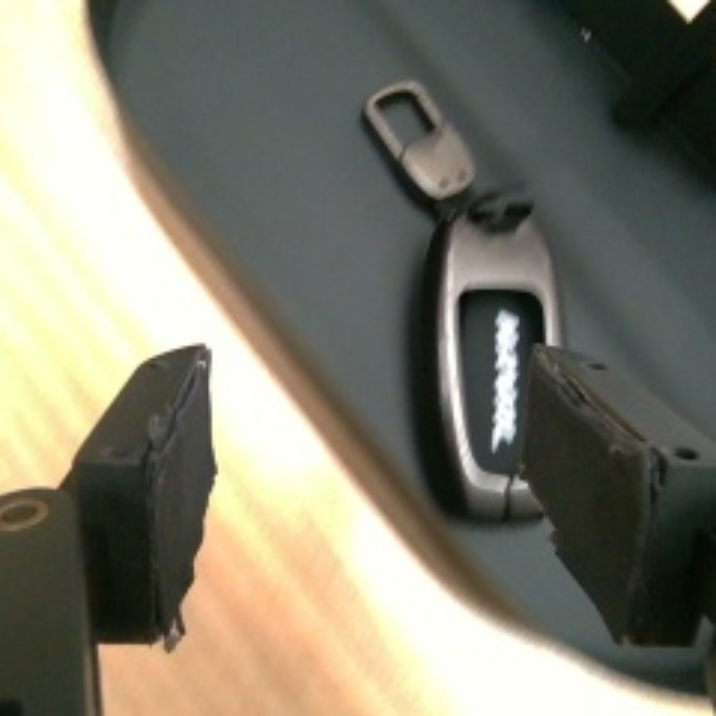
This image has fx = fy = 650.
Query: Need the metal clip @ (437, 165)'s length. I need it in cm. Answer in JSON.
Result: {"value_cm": 4.3}
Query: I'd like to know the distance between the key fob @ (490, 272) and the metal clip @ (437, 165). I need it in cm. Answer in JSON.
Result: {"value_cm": 4.4}
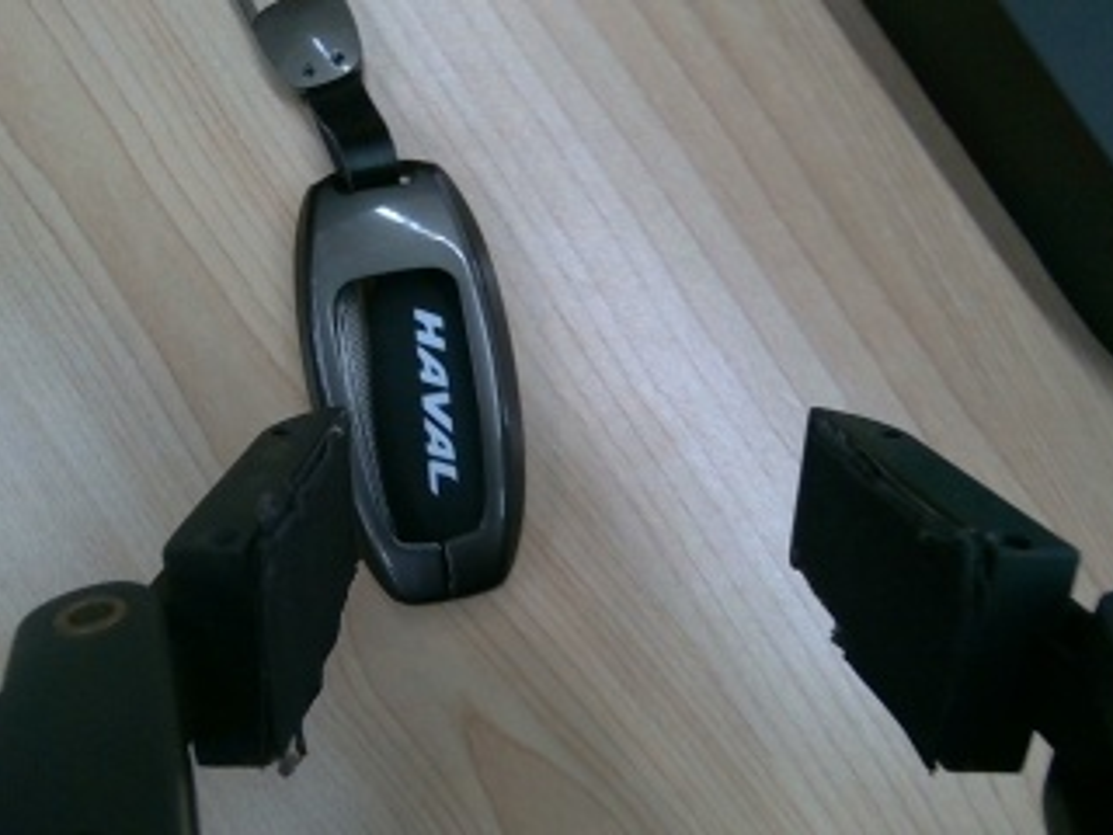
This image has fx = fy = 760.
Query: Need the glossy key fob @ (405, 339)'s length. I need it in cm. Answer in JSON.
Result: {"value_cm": 8.2}
